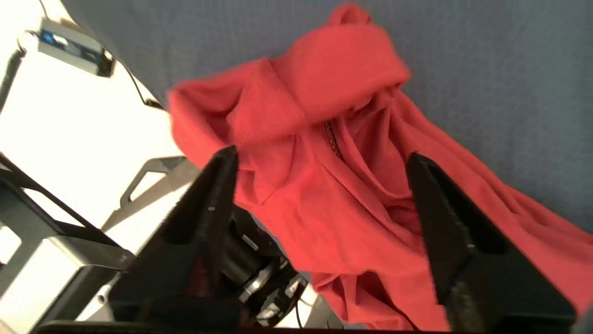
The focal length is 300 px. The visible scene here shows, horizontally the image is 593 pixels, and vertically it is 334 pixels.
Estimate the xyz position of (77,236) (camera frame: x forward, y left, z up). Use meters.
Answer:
(0.339, 0.253, -0.079)

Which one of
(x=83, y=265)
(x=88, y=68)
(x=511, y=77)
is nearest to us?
(x=511, y=77)

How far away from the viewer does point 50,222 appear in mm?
329

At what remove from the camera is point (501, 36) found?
0.611 ft

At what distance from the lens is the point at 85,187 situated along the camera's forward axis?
1064 mm

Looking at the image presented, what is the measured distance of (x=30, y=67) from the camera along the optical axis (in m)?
1.047

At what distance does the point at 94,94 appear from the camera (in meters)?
0.974

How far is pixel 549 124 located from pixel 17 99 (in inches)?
59.40

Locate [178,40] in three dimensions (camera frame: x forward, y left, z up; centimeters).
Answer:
(24.0, 9.7, 10.3)

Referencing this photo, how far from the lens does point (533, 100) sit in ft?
0.623

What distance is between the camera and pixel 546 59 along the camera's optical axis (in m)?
0.184

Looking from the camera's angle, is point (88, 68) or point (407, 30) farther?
point (88, 68)

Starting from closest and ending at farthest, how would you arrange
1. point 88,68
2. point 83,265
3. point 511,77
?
1. point 511,77
2. point 83,265
3. point 88,68

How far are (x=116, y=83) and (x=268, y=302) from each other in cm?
81.0

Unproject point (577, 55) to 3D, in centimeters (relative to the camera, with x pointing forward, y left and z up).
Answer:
(18.1, -17.1, 6.8)

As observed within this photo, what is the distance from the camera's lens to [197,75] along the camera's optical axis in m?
0.241

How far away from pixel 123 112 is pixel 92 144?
0.596 ft

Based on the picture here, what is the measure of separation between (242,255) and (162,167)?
0.915 ft

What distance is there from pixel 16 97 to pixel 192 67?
1.284 m

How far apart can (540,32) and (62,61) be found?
1284mm

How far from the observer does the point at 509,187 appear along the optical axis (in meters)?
0.199

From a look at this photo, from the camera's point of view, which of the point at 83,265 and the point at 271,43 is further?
the point at 83,265

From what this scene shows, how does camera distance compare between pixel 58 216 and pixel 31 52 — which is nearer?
pixel 58 216
